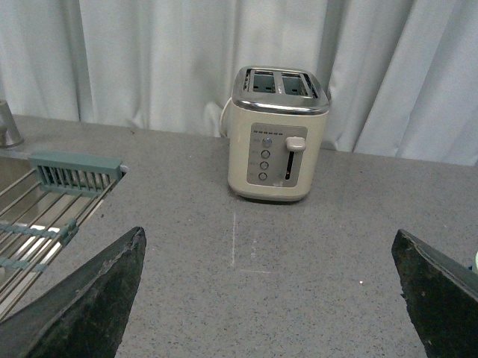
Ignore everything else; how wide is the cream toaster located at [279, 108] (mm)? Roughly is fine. 146
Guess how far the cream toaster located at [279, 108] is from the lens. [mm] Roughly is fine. 429
